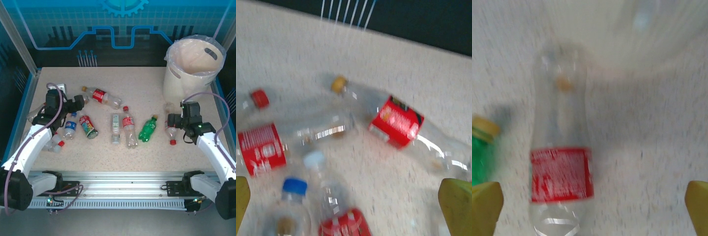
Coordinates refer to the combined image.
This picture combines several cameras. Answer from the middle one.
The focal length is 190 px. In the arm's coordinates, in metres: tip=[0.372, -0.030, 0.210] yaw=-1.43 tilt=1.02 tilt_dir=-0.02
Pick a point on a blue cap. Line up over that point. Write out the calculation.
Blue cap: pixel (294, 186)
Where the gripper would land: (309, 211)
Error right in the image ≈ -0.022 m
Error up in the image ≈ 0.026 m
Image right, in the arm's axes = (cos(yaw), sin(yaw)) = (cos(-1.43), sin(-1.43)) = (0.140, -0.990)
Image up, in the arm's axes = (-sin(yaw), cos(yaw)) = (0.990, 0.140)
Move = error right × image right + error up × image up = -0.022 × (0.140, -0.990) + 0.026 × (0.990, 0.140) = (0.023, 0.025) m
Target = tip + move = (0.372, -0.030) + (0.023, 0.025) = (0.395, -0.005) m
Length of the move = √(0.023² + 0.025²) = 0.034 m
Lined up before the move (within 0.02 m)? 0.034 ≥ 0.02, so no
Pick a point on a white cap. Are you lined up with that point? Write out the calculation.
White cap: pixel (314, 158)
Where the gripper would land: (309, 211)
Error right in the image ≈ 0.000 m
Error up in the image ≈ 0.064 m
Image right, in the arm's axes = (cos(yaw), sin(yaw)) = (cos(-1.43), sin(-1.43)) = (0.140, -0.990)
Image up, in the arm's axes = (-sin(yaw), cos(yaw)) = (0.990, 0.140)
Move = error right × image right + error up × image up = 0.000 × (0.140, -0.990) + 0.064 × (0.990, 0.140) = (0.063, 0.009) m
Target = tip + move = (0.372, -0.030) + (0.063, 0.009) = (0.435, -0.021) m
Length of the move = √(0.063² + 0.009²) = 0.064 m
Lined up (within 0.02 m)? 0.064 ≥ 0.02, so no
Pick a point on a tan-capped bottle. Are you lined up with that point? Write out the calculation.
Tan-capped bottle: pixel (395, 123)
Where the gripper would land: (309, 211)
Error right in the image ≈ 0.113 m
Error up in the image ≈ 0.119 m
Image right, in the arm's axes = (cos(yaw), sin(yaw)) = (cos(-1.43), sin(-1.43)) = (0.140, -0.990)
Image up, in the arm's axes = (-sin(yaw), cos(yaw)) = (0.990, 0.140)
Move = error right × image right + error up × image up = 0.113 × (0.140, -0.990) + 0.119 × (0.990, 0.140) = (0.134, -0.095) m
Target = tip + move = (0.372, -0.030) + (0.134, -0.095) = (0.506, -0.125) m
Length of the move = √(0.134² + (-0.095)²) = 0.164 m
Lined up (within 0.02 m)? 0.164 ≥ 0.02, so no
